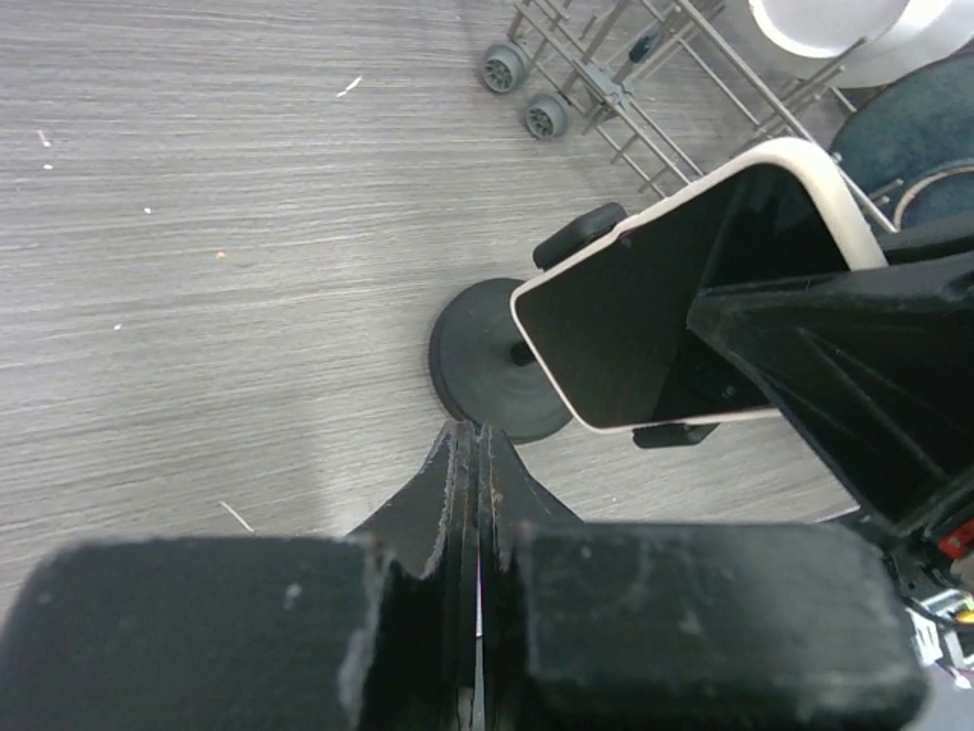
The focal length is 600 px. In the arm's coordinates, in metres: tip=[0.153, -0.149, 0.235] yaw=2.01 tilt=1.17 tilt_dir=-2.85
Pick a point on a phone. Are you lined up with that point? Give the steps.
Phone: pixel (776, 213)
Going straight down, the gripper lands at: (352, 493)
Offset right in the image ≈ 0.065 m
Offset up in the image ≈ 0.053 m
Image right, in the arm's axes = (cos(yaw), sin(yaw)) = (cos(2.01), sin(2.01)) = (-0.425, 0.905)
Image up, in the arm's axes = (-sin(yaw), cos(yaw)) = (-0.905, -0.425)
Move = offset right × image right + offset up × image up = 0.065 × (-0.425, 0.905) + 0.053 × (-0.905, -0.425) = (-0.076, 0.036) m
Goal = tip + move = (0.153, -0.149) + (-0.076, 0.036) = (0.077, -0.113) m
Length of the move = √((-0.076)² + 0.036²) = 0.084 m
Lined up (within 0.02 m)? 0.084 ≥ 0.02, so no
